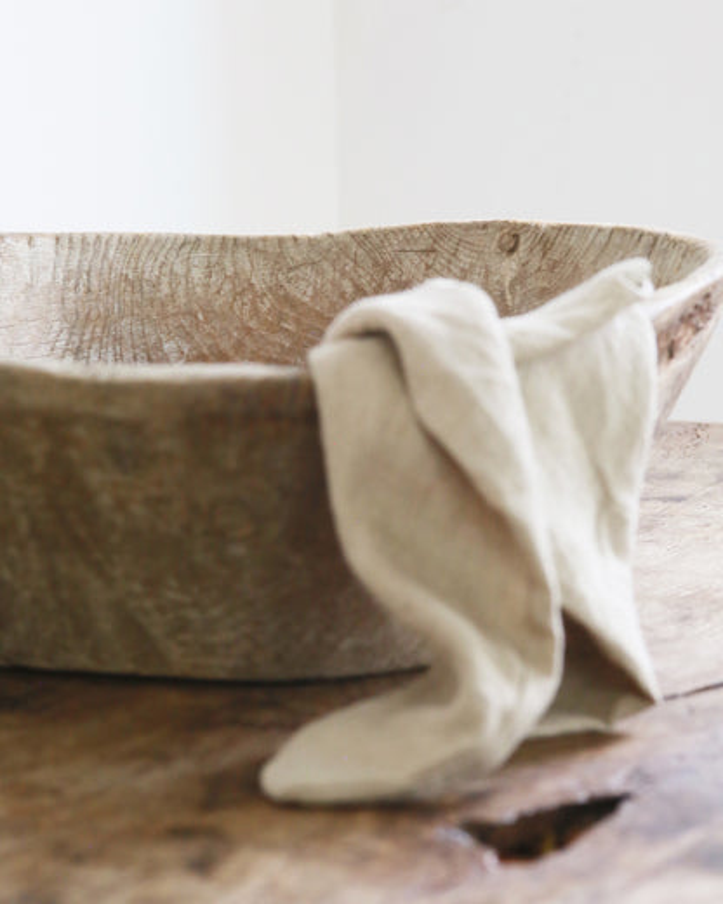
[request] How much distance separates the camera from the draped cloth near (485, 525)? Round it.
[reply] 106 cm
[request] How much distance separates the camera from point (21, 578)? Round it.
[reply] 116 cm
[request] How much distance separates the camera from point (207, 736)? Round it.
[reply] 113 cm
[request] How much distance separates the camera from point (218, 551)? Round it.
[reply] 111 cm
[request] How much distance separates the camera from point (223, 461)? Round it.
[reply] 107 cm
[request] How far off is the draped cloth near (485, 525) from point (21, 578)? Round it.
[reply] 27 cm
